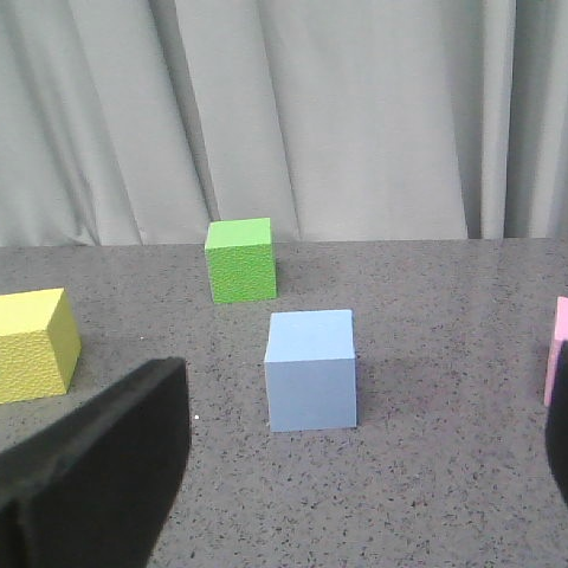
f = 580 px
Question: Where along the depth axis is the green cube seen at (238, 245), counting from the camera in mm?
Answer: 536 mm

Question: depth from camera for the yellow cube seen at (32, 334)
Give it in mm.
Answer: 420 mm

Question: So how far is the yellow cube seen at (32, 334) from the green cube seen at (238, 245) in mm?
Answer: 181 mm

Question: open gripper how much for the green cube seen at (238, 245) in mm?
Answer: 60 mm

